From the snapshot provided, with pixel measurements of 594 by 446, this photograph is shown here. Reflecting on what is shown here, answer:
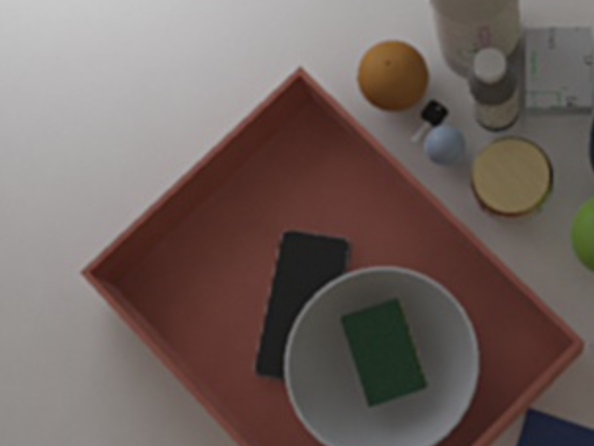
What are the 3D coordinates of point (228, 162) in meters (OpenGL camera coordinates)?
(-0.070, 0.062, -1.292)

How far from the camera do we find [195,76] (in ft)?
4.46

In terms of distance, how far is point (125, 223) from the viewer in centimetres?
133.6

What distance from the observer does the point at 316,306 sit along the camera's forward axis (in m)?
1.21

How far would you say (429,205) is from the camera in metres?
1.23

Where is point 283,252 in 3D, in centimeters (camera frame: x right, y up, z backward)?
(-1.4, -3.0, -128.1)

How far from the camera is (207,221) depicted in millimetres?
1314

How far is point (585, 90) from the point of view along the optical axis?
4.062ft

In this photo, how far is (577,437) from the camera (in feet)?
3.87

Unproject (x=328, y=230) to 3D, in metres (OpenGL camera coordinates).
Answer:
(0.032, -0.008, -1.285)

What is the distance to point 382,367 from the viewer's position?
119.9cm

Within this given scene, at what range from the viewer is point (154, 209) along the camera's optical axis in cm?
125.2
